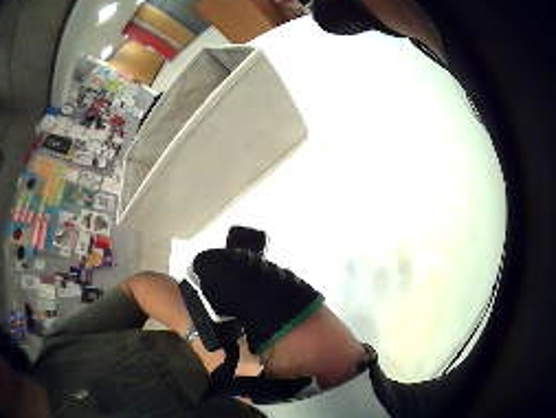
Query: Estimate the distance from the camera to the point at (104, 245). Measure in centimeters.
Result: 125.6 cm
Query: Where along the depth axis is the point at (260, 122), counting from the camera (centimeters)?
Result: 20.0 cm
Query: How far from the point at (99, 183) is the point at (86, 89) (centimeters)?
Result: 172.9 cm
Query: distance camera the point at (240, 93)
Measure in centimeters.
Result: 15.9 cm
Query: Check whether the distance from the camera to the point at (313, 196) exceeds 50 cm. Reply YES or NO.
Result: NO
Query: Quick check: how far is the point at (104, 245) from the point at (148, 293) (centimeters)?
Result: 203.0 cm
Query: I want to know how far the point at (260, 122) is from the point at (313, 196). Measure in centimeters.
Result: 11.9 cm
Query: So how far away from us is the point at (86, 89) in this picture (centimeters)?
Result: 112.5 cm
